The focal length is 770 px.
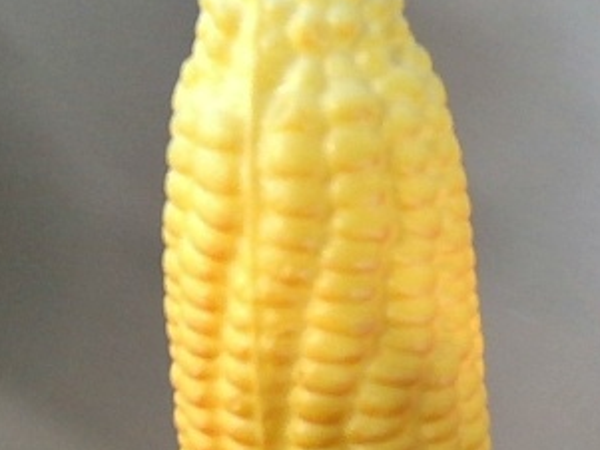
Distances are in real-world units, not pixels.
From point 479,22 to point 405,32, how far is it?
9.04 inches

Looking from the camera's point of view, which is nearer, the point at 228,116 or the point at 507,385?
the point at 228,116

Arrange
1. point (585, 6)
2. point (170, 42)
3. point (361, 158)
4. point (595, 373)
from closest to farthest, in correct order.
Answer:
point (361, 158)
point (585, 6)
point (595, 373)
point (170, 42)

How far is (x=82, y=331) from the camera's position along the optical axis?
0.380 metres

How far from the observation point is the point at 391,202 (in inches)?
3.44

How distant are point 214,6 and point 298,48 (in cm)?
1.1

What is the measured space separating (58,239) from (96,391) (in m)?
0.075

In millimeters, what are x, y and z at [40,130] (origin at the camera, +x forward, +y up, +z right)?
(366, 42, -115)

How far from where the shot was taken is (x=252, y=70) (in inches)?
3.32

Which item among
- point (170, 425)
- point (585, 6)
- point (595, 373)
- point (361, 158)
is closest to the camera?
point (361, 158)

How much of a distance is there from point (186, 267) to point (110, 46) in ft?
0.907

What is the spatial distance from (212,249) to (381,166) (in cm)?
2.2

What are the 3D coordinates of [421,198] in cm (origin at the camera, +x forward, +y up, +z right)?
(8.8, 0.3, 1.4)

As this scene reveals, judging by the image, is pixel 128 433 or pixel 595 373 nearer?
pixel 595 373

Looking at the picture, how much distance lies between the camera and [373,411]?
0.302 feet

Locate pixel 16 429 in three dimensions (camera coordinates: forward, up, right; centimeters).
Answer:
(40.2, -10.2, -13.8)

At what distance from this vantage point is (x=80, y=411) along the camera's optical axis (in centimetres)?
39.0

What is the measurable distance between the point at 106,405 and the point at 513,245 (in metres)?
0.209

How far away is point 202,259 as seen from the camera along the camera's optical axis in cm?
9.1

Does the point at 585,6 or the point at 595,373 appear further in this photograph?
the point at 595,373

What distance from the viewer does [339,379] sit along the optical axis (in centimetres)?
9.1

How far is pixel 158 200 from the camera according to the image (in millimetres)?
357

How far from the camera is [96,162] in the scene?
361mm
